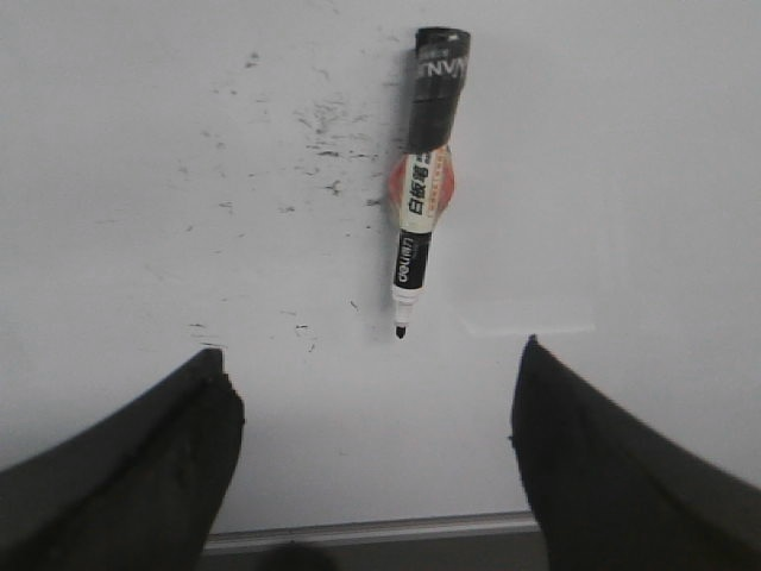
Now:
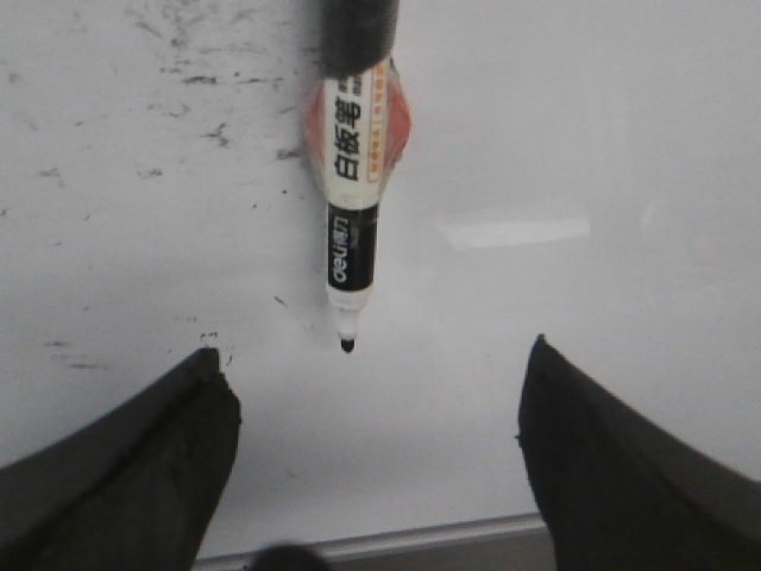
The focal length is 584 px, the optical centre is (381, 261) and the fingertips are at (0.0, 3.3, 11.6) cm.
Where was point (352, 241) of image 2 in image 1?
[414, 253]
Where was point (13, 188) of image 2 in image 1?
[201, 213]
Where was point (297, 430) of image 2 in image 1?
[352, 411]
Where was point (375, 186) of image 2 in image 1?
[431, 219]
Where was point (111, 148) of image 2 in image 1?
[266, 191]
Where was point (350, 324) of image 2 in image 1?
[404, 315]
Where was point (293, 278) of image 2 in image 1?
[365, 289]
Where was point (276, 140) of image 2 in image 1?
[368, 193]
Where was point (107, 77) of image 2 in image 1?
[274, 149]
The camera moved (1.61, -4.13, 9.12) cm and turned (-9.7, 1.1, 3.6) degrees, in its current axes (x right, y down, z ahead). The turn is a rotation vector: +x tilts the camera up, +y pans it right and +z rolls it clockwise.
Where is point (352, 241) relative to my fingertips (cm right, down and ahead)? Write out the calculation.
Match in image 1: (414, 253)
Lens distortion: small
Corrected for the turn = (414, 253) rotated by (9.7, -1.1, -3.6) degrees = (399, 151)
Shift in y = 151 − 241 = -90 px
Pixels from centre = 151 − 261 = -110 px
Depth = (focal length × move down − pixels from centre × move ahead) / shift = (584 × (-4.13) − (-110) × 9.12) / (-90) = (-2411.92 − (-1003.2)) / (-90) = -1408.72 / (-90) = 15.7 cm
Right of the camera = (x − centre x) × depth / focal length = (352 − 381) × 15.7 / 584 = -0.8 cm
Down from the camera = (y − centre y) × depth / focal length = (241 − 261) × 15.7 / 584 = -0.5 cm
Offset = (right, down, depth) − fingertips = (-0.8, -0.5, 15.7) − (0.0, 3.3, 11.6) = (-0.8, -3.8, 4.1) cm
Would the fingertips close on that exact spot? no
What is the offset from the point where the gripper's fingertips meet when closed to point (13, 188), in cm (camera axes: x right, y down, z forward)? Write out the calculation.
Match in image 1: (201, 213)
Lens distortion: small
Corrected for the turn = (201, 213) rotated by (9.7, -1.1, -3.6) degrees = (178, 123)
Shift in x = 178 − 13 = 165 px
Pixels from centre = 178 − 381 = -203 px
Depth = (focal length × move right − pixels from centre × move ahead) / shift = (584 × 1.61 − (-203) × 9.12) / 165 = (940.24 − (-1851.36)) / 165 = 2791.6 / 165 = 16.9 cm
Right of the camera = (x − centre x) × depth / focal length = (13 − 381) × 16.9 / 584 = -10.6 cm
Down from the camera = (y − centre y) × depth / focal length = (188 − 261) × 16.9 / 584 = -2.1 cm
Offset = (right, down, depth) − fingertips = (-10.6, -2.1, 16.9) − (0.0, 3.3, 11.6) = (-10.6, -5.4, 5.3) cm
Would the fingertips close on that exact spot? no
